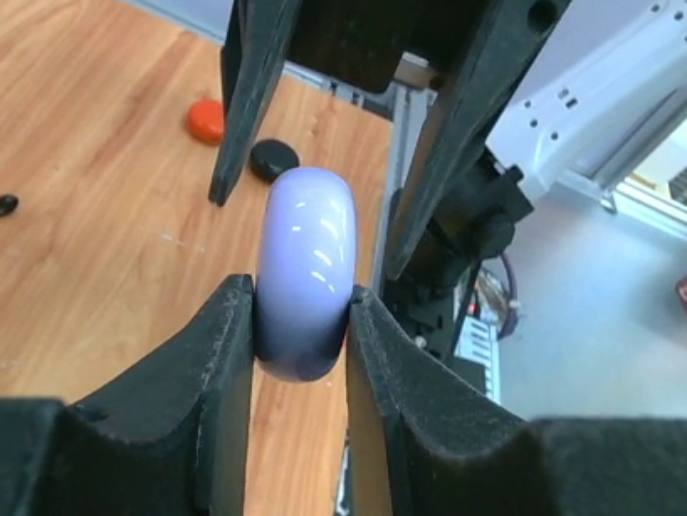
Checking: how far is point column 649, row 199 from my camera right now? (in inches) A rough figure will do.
35 in
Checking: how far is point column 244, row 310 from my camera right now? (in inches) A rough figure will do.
5 in
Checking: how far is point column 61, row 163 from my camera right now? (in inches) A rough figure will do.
20 in
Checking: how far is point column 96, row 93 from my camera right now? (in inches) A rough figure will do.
23 in
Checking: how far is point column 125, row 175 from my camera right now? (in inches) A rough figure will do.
21 in
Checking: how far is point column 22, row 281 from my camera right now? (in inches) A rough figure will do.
17 in
